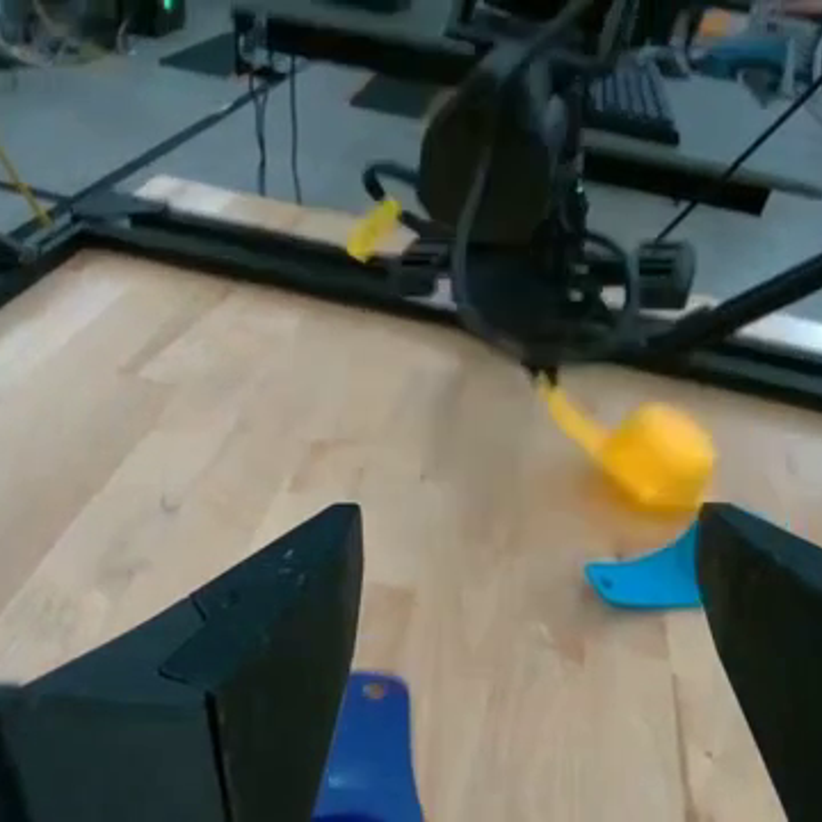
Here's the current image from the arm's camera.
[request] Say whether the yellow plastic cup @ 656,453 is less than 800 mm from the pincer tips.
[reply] yes
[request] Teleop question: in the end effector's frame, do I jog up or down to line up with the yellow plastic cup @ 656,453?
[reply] down
